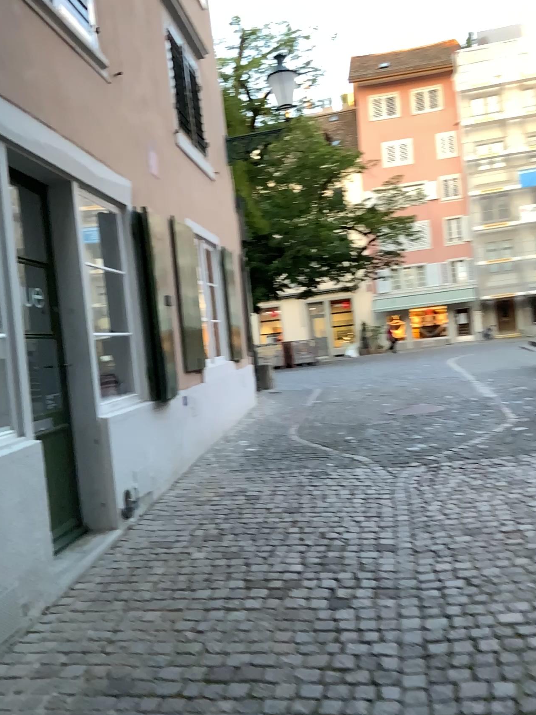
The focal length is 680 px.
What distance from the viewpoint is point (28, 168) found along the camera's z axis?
3767 mm

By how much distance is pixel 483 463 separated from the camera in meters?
4.85

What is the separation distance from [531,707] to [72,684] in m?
1.63

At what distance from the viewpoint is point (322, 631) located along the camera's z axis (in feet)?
9.37

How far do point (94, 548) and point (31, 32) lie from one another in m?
3.00

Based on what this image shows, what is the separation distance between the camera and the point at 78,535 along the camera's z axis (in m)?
4.21

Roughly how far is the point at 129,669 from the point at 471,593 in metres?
1.50

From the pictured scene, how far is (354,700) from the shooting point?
231 centimetres

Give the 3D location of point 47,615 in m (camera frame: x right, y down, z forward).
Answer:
(-1.02, 1.19, 3.18)

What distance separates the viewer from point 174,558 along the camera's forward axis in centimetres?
384

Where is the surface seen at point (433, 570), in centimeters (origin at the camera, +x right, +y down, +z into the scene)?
(81, 104, 333)

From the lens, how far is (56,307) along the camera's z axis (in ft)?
13.8

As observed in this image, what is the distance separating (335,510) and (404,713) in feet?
7.38

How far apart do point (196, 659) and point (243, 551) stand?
3.87 ft

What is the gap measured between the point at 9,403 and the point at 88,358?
1.04 meters

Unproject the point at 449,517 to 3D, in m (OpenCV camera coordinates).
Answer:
(1.08, 0.95, 4.05)

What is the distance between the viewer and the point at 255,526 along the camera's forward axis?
4270 millimetres

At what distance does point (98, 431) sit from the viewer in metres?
4.28
